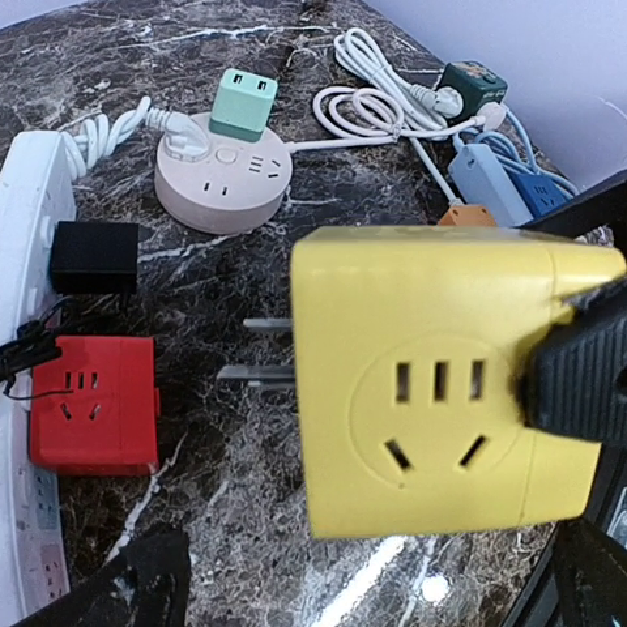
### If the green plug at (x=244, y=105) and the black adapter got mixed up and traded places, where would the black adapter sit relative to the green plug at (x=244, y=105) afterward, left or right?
right

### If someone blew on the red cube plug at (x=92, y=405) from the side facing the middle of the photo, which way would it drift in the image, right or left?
left

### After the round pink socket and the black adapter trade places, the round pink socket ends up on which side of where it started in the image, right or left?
left

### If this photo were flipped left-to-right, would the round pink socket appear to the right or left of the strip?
left

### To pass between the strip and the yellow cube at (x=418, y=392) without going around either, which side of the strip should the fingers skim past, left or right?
right

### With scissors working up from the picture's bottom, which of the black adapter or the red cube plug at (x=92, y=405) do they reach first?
the red cube plug

